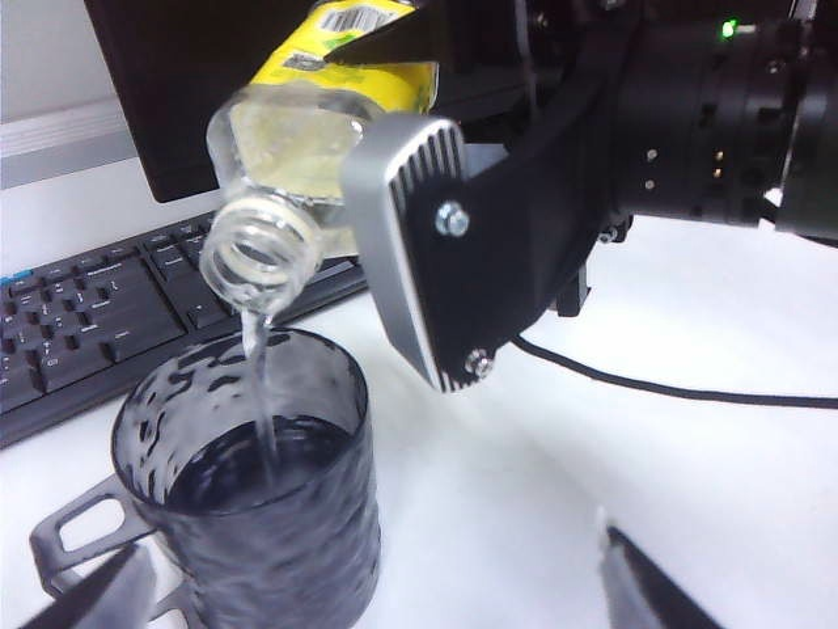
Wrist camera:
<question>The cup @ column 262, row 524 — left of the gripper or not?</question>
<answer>yes</answer>
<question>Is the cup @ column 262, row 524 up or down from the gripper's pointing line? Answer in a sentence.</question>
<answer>Move down.</answer>
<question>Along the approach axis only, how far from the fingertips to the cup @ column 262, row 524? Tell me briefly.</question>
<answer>About 2.0 inches.</answer>
